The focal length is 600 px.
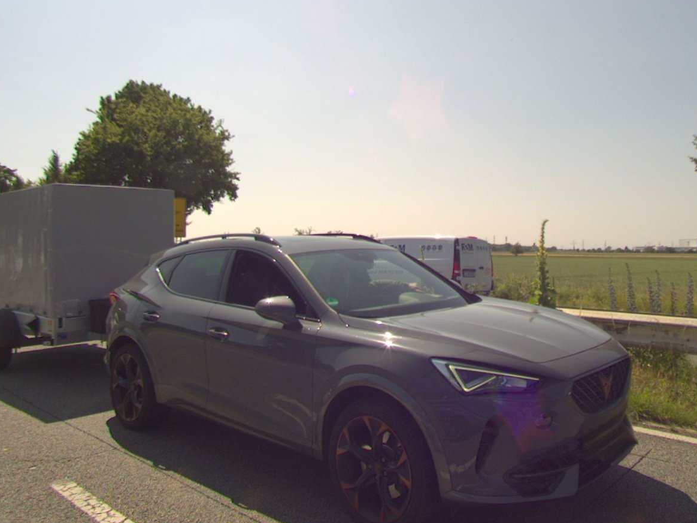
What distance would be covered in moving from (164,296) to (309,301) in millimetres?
1099

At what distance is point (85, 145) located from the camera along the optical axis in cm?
4139

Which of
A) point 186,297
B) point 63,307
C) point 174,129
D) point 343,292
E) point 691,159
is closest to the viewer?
point 186,297

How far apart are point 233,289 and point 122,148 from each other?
113 ft

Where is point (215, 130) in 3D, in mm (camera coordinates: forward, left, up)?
(39758, 8728, 8366)

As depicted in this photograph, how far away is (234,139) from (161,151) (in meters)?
5.46

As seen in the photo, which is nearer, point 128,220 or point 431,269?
point 431,269

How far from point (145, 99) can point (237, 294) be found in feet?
134

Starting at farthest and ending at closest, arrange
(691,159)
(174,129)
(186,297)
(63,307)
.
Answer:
(174,129)
(691,159)
(63,307)
(186,297)

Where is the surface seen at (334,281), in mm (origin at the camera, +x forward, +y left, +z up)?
(4736, 107, -154)

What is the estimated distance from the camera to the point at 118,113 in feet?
120

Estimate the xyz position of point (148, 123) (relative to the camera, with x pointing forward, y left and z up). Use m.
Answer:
(37.82, 12.31, 8.34)

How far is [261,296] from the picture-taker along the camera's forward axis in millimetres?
4567

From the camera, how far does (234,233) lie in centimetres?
426

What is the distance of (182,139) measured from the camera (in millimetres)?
37111

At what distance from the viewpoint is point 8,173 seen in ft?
241

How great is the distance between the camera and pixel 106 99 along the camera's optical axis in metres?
40.3

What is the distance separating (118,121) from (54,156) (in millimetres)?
26417

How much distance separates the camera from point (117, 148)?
35.2 metres

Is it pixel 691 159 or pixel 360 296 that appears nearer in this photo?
pixel 360 296

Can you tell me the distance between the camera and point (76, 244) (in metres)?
6.68

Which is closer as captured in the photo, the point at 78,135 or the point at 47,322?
the point at 47,322

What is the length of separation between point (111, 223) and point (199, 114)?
38.0 metres
